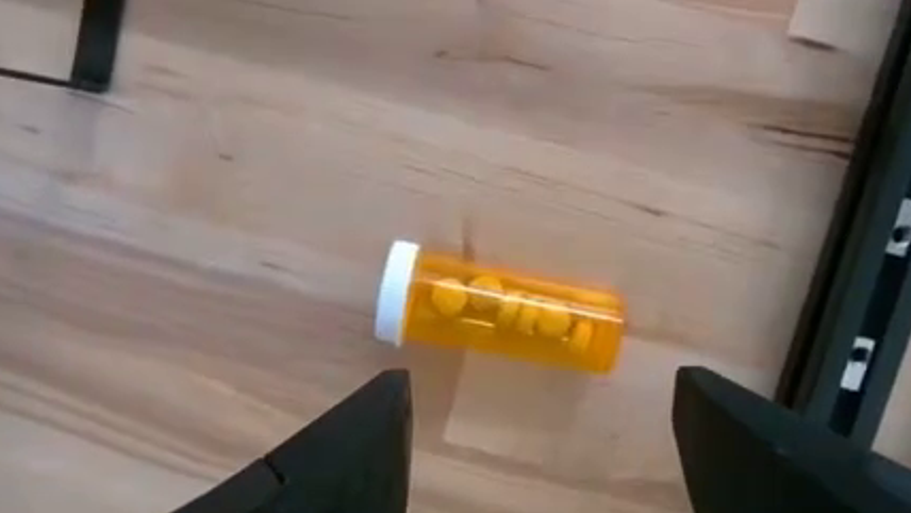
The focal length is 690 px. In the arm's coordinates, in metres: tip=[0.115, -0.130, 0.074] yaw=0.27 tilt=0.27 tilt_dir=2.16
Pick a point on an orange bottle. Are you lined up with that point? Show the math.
Orange bottle: at (507, 311)
Spot straight below the gripper: (553, 315)
Error right in the picture ≈ -0.012 m
Error up in the picture ≈ 0.000 m
Picture right, in the arm's axes = (cos(yaw), sin(yaw)) = (cos(0.27), sin(0.27)) = (0.964, 0.267)
Picture up, in the arm's axes = (-sin(yaw), cos(yaw)) = (-0.267, 0.964)
Move = error right × picture right + error up × picture up = -0.012 × (0.964, 0.267) + 0.000 × (-0.267, 0.964) = (-0.012, -0.003) m
Goal = tip + move = (0.115, -0.130) + (-0.012, -0.003) = (0.103, -0.133) m
Distance to move = √((-0.012)² + (-0.003)²) = 0.012 m
Lined up (within 0.02 m)? 0.012 < 0.02, so yes
